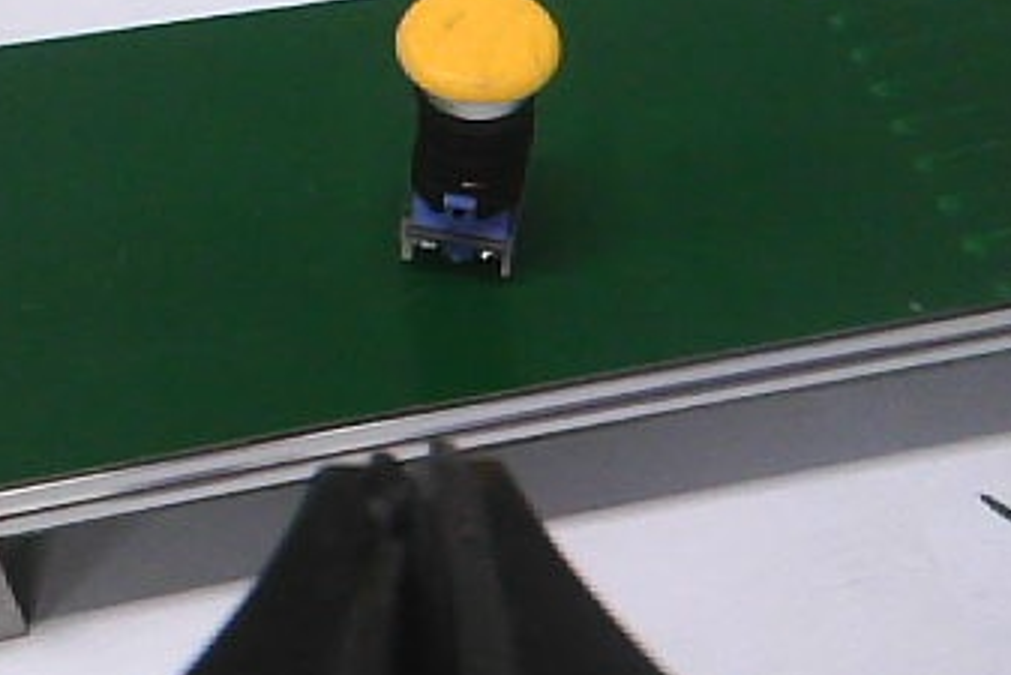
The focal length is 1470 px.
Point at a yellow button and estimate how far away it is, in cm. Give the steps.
Location: (475, 40)
Endpoints: (397, 43), (559, 43)
Size in the image = 559 − 397 = 162 px
Actual size ≈ 3.6 cm
Depth = focal length × actual size / size in the image = 1470 × 3.6 / 162 = 32.7 cm
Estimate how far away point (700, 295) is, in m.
0.379
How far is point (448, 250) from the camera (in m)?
0.377
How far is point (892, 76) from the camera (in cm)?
43.0
